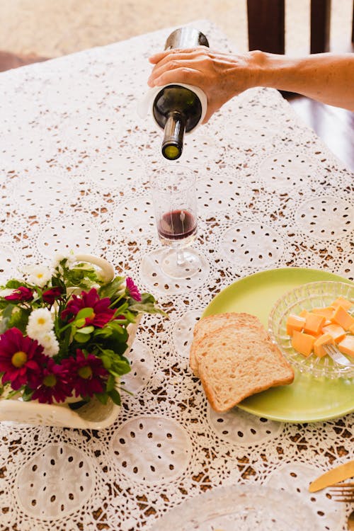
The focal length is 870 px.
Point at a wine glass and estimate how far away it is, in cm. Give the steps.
Position in the image: (175, 219)
Endpoints: (170, 165), (183, 277)
Span in pixels = √((183 - 170)² + (277 - 165)²) = 113 px
Actual span ≈ 15.2 cm
Distance = focal length · actual span / span in pixels = 870 · 15.2 / 113 = 117.0 cm
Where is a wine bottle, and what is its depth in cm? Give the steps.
Position in the image: (179, 99)
Endpoints: (170, 158), (187, 27)
Span in pixels = √((187 - 170)² + (158 - 27)²) = 132 px
Actual span ≈ 18.4 cm
Distance = focal length · actual span / span in pixels = 870 · 18.4 / 132 = 121.3 cm
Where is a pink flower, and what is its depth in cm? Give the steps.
Position in the image: (92, 304)
Endpoints: (66, 304), (114, 312)
Span in pixels = √((114 - 66)² + (312 - 304)²) = 49 px
Actual span ≈ 5.4 cm
Distance = focal length · actual span / span in pixels = 870 · 5.4 / 49 = 95.9 cm
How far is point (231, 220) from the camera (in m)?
1.28
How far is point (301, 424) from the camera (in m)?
1.01
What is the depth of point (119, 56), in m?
1.69
